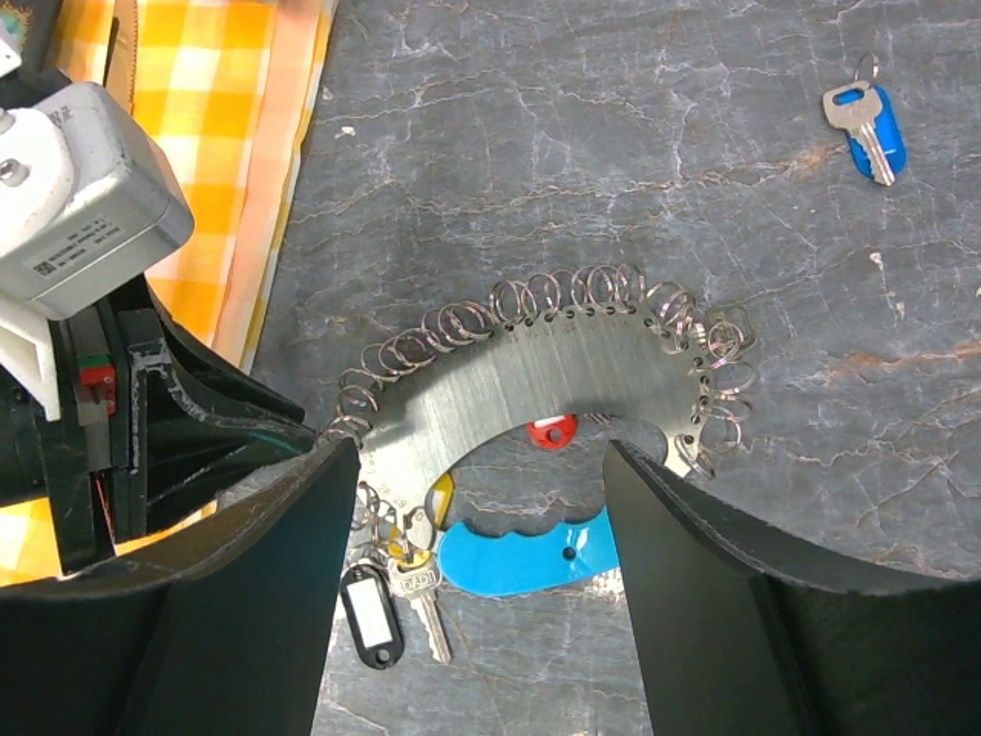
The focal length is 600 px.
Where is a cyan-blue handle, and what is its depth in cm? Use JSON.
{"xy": [515, 563], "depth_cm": 27.0}
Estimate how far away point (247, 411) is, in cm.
23.2
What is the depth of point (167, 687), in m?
0.062
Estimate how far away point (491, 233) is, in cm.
29.7
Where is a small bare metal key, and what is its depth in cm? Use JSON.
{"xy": [853, 106], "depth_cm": 28.0}
